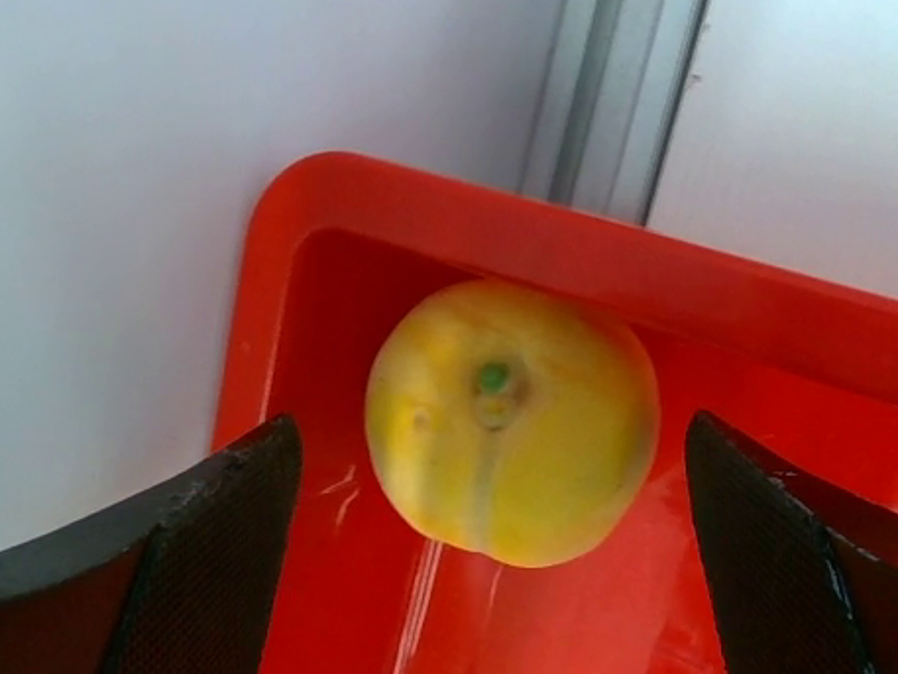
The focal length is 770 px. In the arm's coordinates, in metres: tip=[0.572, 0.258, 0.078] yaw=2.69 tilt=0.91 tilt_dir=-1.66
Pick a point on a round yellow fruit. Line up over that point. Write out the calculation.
Round yellow fruit: at (513, 421)
Spot straight below the gripper: (490, 429)
Error right in the image ~ 0.009 m
Error up in the image ~ 0.003 m
Image right, in the arm's axes = (cos(yaw), sin(yaw)) = (cos(2.69), sin(2.69)) = (-0.900, 0.436)
Image up, in the arm's axes = (-sin(yaw), cos(yaw)) = (-0.436, -0.900)
Move = error right * image right + error up * image up = 0.009 * (-0.900, 0.436) + 0.003 * (-0.436, -0.900) = (-0.009, 0.001) m
Goal = tip + move = (0.572, 0.258) + (-0.009, 0.001) = (0.563, 0.259) m
Distance to move = sqrt((-0.009)**2 + 0.001**2) = 0.009 m
Lined up to begin with (within 0.02 m)? 0.009 < 0.02, so yes
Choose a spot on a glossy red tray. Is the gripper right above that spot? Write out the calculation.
Glossy red tray: at (808, 323)
Spot straight below the gripper: (490, 429)
Error right in the image ~ 0.058 m
Error up in the image ~ 0.022 m
Image right, in the arm's axes = (cos(yaw), sin(yaw)) = (cos(2.69), sin(2.69)) = (-0.900, 0.436)
Image up, in the arm's axes = (-sin(yaw), cos(yaw)) = (-0.436, -0.900)
Move = error right * image right + error up * image up = 0.058 * (-0.900, 0.436) + 0.022 * (-0.436, -0.900) = (-0.062, 0.005) m
Goal = tip + move = (0.572, 0.258) + (-0.062, 0.005) = (0.510, 0.263) m
Distance to move = sqrt((-0.062)**2 + 0.005**2) = 0.062 m
Lined up (within 0.02 m)? 0.062 >= 0.02, so no
